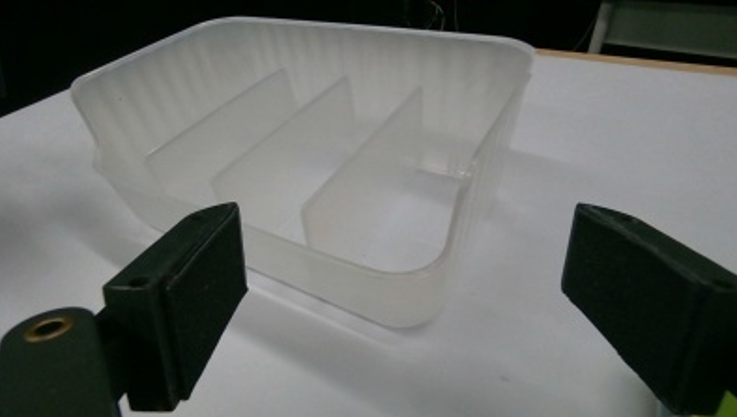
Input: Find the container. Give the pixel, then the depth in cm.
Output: <204, 70>, 27.4 centimeters
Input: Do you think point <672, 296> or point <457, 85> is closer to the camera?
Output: point <672, 296>
